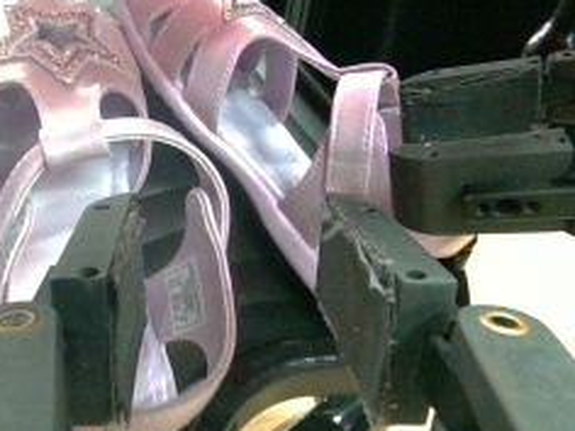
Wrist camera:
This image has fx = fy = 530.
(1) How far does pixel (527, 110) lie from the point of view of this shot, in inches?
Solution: 7.2 inches
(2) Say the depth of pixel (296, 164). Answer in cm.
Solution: 23.0 centimeters
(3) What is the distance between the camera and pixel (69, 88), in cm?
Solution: 14.5 centimeters
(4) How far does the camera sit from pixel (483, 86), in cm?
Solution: 17.9 centimeters
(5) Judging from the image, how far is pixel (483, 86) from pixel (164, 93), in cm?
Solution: 10.8 centimeters
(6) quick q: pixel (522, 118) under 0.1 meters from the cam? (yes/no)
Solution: no
